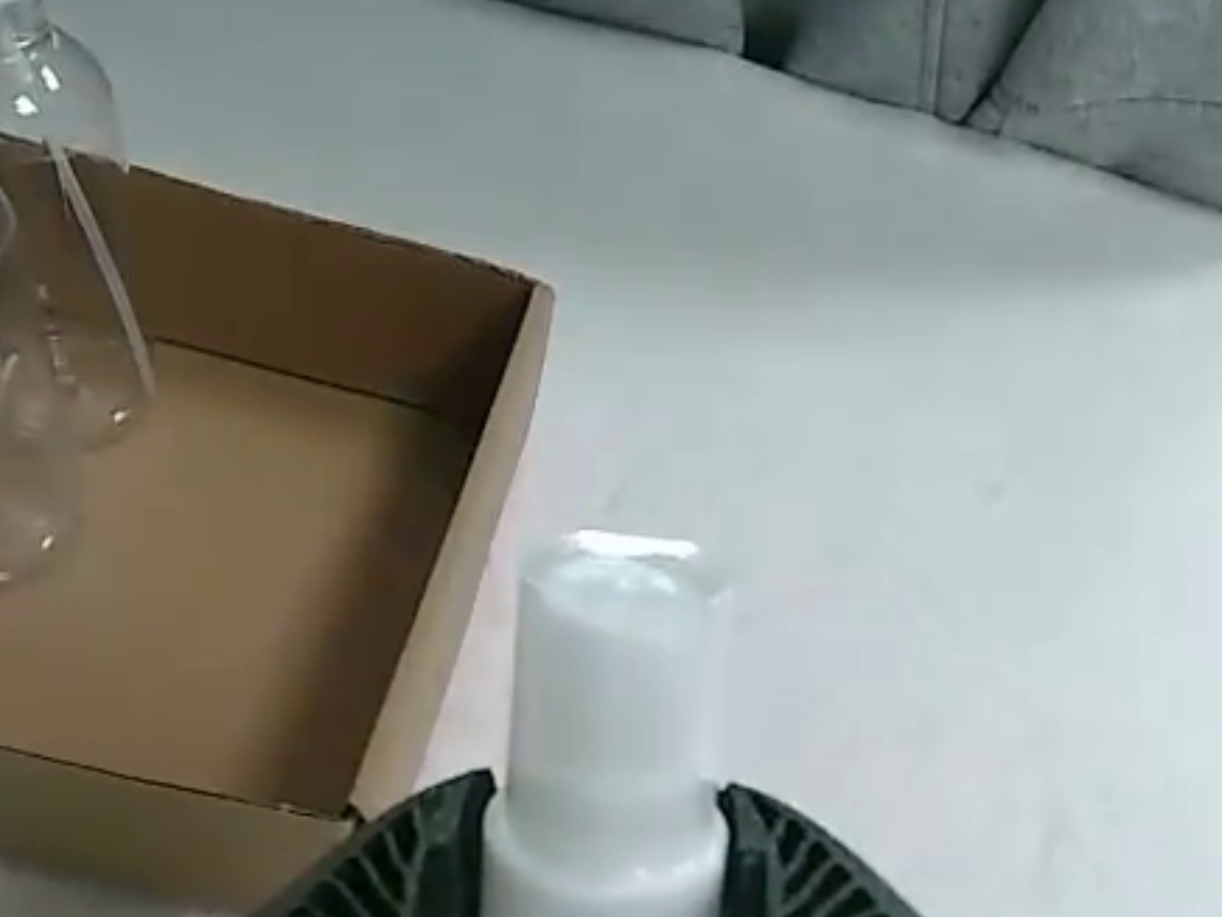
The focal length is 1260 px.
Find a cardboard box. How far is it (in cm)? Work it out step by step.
Pixel: (166, 716)
Endpoints: (13, 856), (175, 180)
Size in pixels = sqrt((175 - 13)^2 + (856 - 180)^2) = 695 px
Real size ≈ 16.0 cm
Distance = focal length * real size / size in pixels = 1260 * 16.0 / 695 = 29.0 cm
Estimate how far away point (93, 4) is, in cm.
43.0
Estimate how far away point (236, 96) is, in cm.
41.6
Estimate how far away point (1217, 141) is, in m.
0.43
